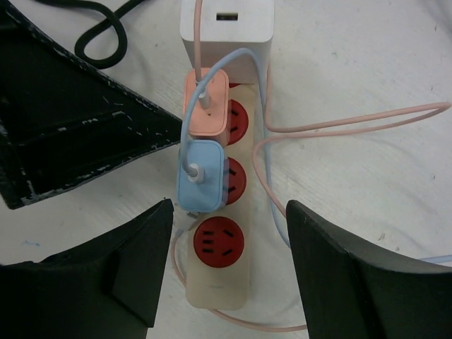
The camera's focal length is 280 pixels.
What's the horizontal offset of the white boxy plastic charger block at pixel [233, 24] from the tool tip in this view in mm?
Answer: Right by 2 millimeters.
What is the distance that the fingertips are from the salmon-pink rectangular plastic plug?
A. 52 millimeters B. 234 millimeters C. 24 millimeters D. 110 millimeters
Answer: A
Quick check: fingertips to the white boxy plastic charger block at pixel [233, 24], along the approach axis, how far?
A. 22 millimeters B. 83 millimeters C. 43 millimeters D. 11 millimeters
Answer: B
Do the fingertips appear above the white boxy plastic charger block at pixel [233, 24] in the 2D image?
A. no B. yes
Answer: A
